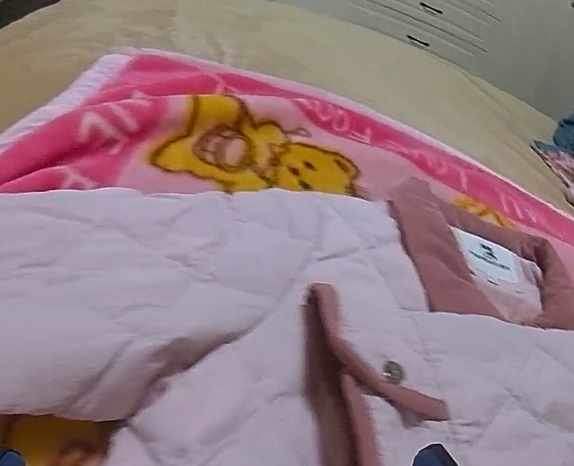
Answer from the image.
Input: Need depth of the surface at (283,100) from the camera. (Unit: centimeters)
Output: 57.6cm
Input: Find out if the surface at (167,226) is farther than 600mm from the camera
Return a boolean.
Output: false
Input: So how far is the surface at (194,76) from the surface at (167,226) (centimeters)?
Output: 35.0cm
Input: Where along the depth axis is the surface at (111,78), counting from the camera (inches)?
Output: 21.4in
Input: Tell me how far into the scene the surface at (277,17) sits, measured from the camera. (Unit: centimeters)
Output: 124.6cm
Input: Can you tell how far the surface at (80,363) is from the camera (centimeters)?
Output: 19.6cm
